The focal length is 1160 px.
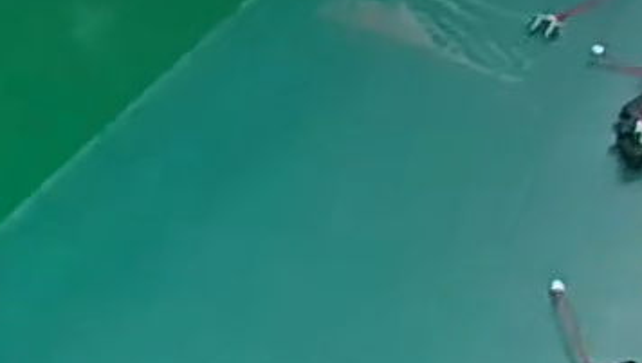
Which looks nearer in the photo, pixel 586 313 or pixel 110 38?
pixel 586 313

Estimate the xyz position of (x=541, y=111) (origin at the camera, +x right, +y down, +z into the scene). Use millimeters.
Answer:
(100, -32, 536)

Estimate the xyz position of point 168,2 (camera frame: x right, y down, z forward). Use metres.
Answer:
(-0.110, -0.129, 0.832)

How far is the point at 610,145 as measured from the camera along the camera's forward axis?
1.711 ft

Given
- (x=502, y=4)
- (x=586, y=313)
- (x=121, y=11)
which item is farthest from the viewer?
(x=121, y=11)

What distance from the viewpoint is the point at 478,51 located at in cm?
56.2

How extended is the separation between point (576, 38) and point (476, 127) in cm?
7.1

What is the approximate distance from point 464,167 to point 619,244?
75 millimetres

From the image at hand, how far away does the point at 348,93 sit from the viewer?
0.551 m

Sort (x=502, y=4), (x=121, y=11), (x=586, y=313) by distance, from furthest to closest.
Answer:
(x=121, y=11) → (x=502, y=4) → (x=586, y=313)

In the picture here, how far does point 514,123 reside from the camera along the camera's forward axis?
0.534 meters

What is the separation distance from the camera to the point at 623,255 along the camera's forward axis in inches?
19.50

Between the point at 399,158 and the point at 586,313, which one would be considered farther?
the point at 399,158

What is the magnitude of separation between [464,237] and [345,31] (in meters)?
0.125

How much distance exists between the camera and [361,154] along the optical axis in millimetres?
540

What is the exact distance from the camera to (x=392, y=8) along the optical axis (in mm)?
580

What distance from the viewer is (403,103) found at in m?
0.546

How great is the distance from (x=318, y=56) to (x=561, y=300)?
0.172 meters

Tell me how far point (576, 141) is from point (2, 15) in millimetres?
474

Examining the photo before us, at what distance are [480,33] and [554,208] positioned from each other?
0.359 feet

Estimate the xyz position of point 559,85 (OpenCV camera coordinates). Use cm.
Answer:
(11.0, -4.4, 54.4)

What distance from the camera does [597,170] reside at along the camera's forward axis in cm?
51.6

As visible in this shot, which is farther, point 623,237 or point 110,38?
point 110,38
